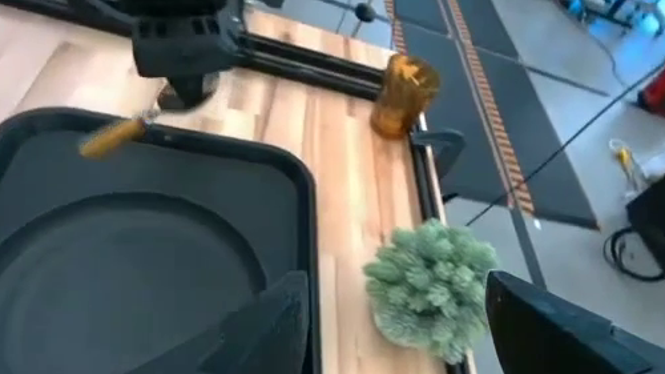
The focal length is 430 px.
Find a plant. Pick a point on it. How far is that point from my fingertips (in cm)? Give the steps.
Where the fingertips would meet: pixel (403, 287), depth ~ 10.9 cm
Plant: pixel (426, 274), depth ~ 41.8 cm
Forward = object depth - fingertip depth = 41.8 - 10.9 = 30.9 cm
Right of the fingertips ~ 5.2 cm
Down from the fingertips ~ 4.0 cm
Distance = sqrt(forward**2 + right**2 + down**2) = sqrt(30.9**2 + 5.2**2 + 4.0**2) = 31.6 cm
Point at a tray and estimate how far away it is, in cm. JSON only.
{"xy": [109, 250], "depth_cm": 43.5}
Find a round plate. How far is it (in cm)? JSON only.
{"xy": [128, 269], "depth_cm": 43.1}
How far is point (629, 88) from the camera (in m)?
3.650
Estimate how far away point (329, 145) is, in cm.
65.9
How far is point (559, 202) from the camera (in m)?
2.424
